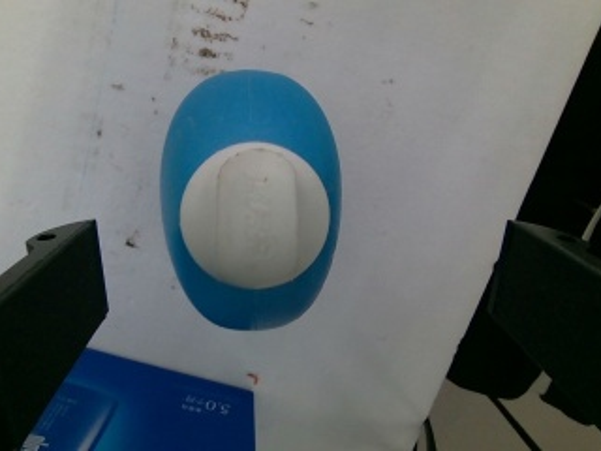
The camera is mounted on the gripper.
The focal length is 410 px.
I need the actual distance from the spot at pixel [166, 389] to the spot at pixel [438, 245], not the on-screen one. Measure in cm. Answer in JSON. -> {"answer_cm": 22.0}
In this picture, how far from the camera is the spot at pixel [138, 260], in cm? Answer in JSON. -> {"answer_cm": 27.7}
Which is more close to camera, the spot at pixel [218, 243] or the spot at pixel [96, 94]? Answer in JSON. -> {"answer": "spot at pixel [218, 243]"}
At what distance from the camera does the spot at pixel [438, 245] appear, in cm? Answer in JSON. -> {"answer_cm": 30.6}
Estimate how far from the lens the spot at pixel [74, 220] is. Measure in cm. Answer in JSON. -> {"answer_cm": 26.4}
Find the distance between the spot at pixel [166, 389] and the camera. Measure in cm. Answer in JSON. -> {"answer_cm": 27.6}
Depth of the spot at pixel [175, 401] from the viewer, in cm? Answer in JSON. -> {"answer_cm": 26.9}
